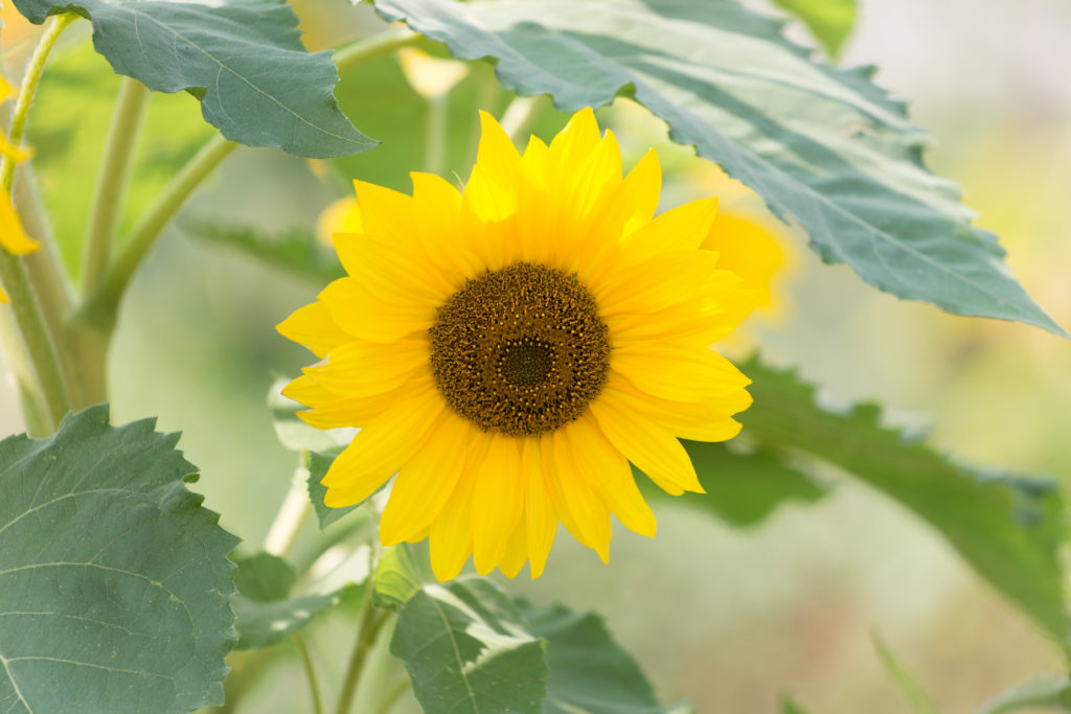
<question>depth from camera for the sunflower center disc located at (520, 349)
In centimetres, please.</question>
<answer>That's 43.2 centimetres.</answer>
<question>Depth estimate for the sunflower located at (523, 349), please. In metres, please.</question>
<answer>The sunflower located at (523, 349) sits about 0.430 metres away.</answer>
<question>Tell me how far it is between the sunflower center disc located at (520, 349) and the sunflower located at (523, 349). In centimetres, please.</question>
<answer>Roughly 0.2 centimetres.</answer>
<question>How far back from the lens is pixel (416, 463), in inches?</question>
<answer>Roughly 16.3 inches.</answer>
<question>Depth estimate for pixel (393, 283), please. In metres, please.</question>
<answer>Estimated at 0.408 metres.</answer>
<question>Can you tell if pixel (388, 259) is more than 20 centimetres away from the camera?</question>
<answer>Yes.</answer>
